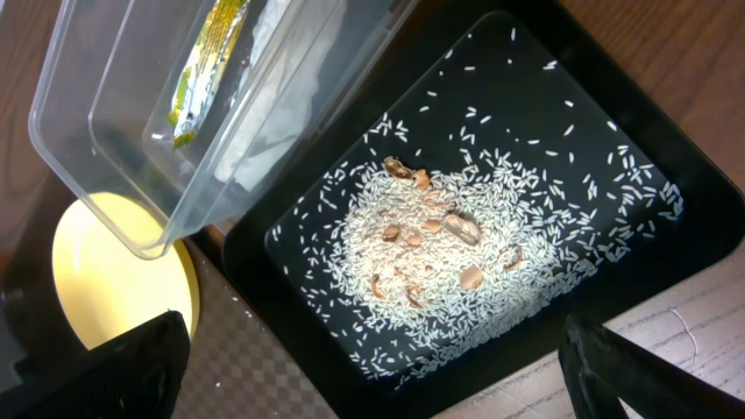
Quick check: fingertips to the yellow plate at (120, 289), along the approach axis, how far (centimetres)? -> 23.6 centimetres.
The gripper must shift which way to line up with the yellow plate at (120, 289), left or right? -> Left.
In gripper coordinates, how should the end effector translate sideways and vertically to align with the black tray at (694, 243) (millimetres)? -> Right: 175 millimetres, then down: 30 millimetres.
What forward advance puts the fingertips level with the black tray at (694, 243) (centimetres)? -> 10.5 centimetres.
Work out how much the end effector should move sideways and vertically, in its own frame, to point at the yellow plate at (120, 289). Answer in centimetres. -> Left: 25.3 centimetres, then down: 16.1 centimetres.
